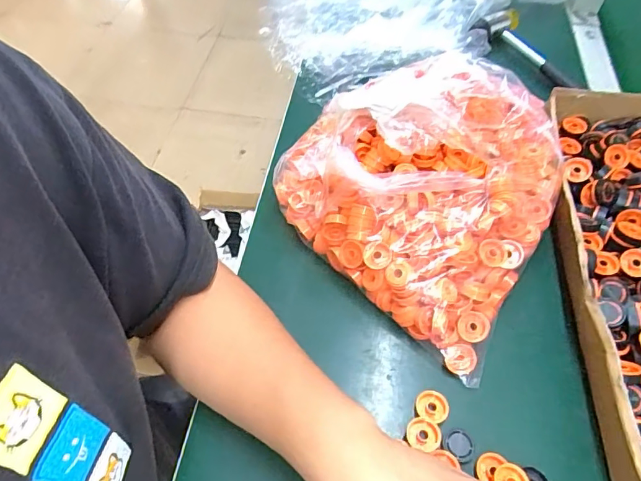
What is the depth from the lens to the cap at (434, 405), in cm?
38.0
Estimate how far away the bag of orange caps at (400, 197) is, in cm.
44.0
